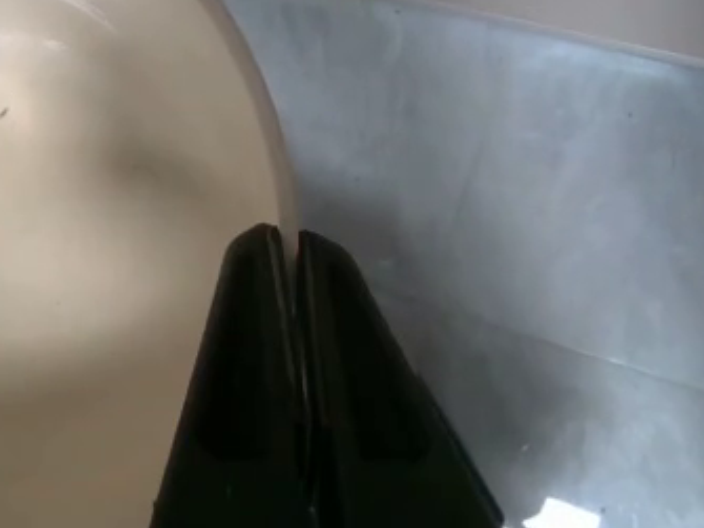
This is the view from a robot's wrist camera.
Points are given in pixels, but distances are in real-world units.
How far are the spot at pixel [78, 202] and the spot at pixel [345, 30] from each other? Approximately 550 millimetres.
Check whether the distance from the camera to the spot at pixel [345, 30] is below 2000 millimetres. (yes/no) yes
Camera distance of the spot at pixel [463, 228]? Around 687 millimetres.
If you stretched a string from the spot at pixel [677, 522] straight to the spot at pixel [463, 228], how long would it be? My estimate is 346 millimetres.
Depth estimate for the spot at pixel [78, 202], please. 172 millimetres, roughly.
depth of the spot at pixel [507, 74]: 661 millimetres.
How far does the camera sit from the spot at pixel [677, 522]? Depth: 704 millimetres.
